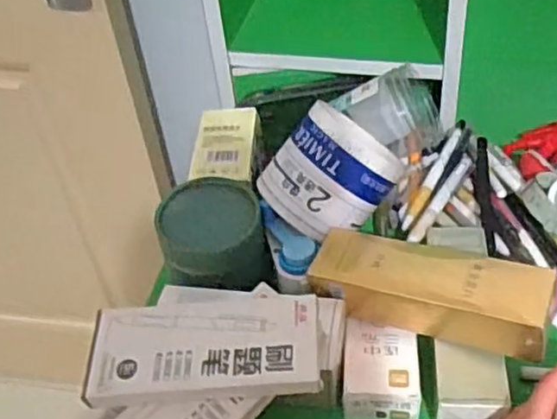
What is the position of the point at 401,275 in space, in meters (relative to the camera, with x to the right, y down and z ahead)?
(0.089, 0.047, 0.482)

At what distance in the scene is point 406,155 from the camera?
657mm

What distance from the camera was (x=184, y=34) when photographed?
0.90 m

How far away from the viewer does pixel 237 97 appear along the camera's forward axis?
2.260 feet

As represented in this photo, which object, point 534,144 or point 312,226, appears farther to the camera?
point 534,144

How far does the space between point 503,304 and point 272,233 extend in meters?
0.19

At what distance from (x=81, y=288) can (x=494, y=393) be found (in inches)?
30.77

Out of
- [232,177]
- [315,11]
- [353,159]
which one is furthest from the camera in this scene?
[315,11]

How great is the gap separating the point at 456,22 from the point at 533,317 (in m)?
0.29

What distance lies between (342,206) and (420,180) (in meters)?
0.12

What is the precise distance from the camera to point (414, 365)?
1.589 feet

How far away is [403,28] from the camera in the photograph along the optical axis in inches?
34.29

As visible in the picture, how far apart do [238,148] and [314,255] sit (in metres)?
0.14

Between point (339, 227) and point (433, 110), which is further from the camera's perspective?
point (433, 110)

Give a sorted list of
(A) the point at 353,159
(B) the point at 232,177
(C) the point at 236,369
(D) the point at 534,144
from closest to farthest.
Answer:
(C) the point at 236,369 < (A) the point at 353,159 < (B) the point at 232,177 < (D) the point at 534,144

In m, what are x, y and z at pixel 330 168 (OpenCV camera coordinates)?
(0.041, -0.033, 0.525)

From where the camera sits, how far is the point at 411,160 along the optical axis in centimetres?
65.1

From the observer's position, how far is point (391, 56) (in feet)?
2.92

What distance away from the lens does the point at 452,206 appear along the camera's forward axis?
2.004ft

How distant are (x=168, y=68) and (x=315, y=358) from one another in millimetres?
599

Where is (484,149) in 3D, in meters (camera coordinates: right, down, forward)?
(0.196, -0.057, 0.620)

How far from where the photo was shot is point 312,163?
529mm
